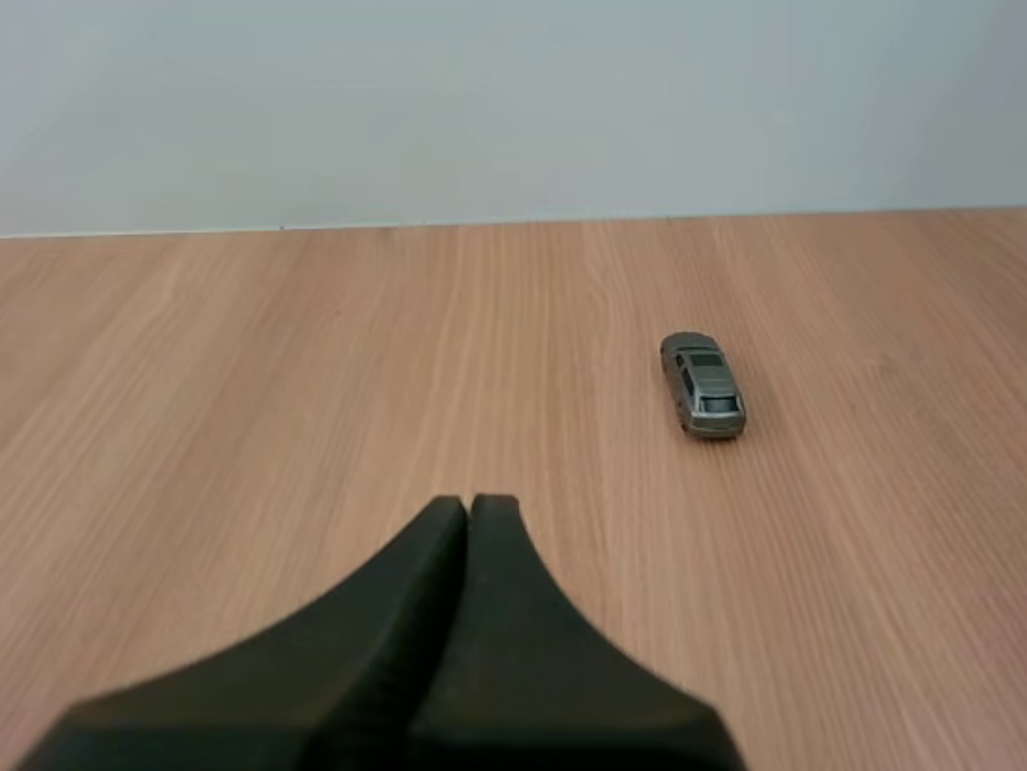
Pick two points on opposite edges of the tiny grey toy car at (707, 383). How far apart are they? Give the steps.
Physical size ≈ 2.7 cm
Endpoints: (674, 395), (732, 375)
Size in the image = √((732 − 674)² + (395 − 375)²) = 61 px
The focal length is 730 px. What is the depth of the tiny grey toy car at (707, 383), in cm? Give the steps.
Distance from the camera = focal length × physical size / size in the image = 730 × 2.7 / 61 = 32.3 cm
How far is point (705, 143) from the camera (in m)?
0.462
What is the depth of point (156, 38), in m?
0.418
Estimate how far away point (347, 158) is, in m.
0.465
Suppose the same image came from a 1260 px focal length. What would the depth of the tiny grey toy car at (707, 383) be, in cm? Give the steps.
Distance from the camera = focal length × physical size / size in the image = 1260 × 2.7 / 61 = 55.8 cm
